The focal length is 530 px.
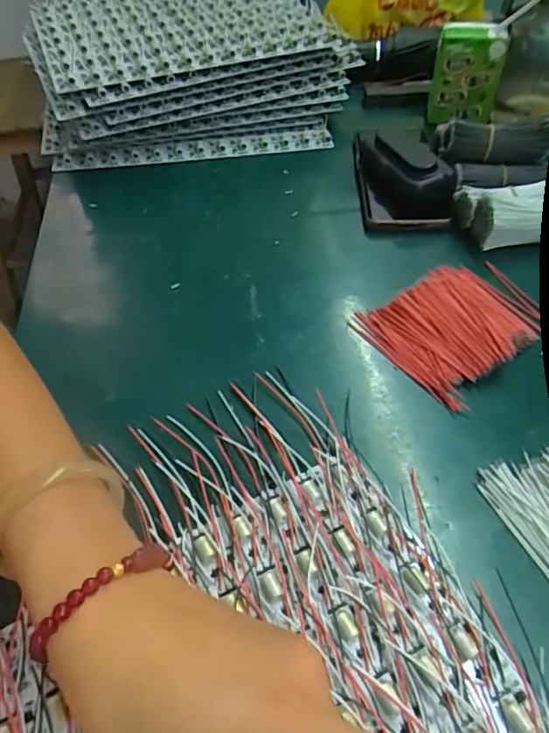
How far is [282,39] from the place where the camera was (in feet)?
1.779

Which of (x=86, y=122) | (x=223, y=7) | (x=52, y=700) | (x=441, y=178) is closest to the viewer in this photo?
(x=52, y=700)

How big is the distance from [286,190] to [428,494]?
1.058 ft

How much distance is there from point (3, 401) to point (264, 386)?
16.4 centimetres

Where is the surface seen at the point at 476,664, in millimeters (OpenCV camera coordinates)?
(97, 143, 256)

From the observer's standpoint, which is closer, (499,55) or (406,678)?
(406,678)

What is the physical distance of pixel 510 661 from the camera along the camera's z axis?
0.257m

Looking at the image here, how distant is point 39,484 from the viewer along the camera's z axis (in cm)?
22.2

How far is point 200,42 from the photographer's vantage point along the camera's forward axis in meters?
0.537

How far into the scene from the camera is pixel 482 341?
1.197 ft

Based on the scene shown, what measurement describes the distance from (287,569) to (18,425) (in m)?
0.155

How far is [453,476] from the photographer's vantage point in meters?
0.323

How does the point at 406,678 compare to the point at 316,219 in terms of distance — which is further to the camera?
the point at 316,219

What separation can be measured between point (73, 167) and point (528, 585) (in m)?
0.533

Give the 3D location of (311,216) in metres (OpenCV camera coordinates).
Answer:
(0.034, -0.137, 0.488)

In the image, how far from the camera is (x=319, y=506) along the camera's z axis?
0.310 metres

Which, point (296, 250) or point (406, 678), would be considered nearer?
point (406, 678)

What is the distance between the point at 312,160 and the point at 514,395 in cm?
32.3

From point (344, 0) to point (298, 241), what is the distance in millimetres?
388

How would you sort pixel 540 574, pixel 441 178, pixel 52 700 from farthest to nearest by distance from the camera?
1. pixel 441 178
2. pixel 540 574
3. pixel 52 700

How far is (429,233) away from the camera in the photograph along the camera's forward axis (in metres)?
0.476

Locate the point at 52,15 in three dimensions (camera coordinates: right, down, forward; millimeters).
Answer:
(-256, -404, 613)

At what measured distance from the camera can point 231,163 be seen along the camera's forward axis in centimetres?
54.4
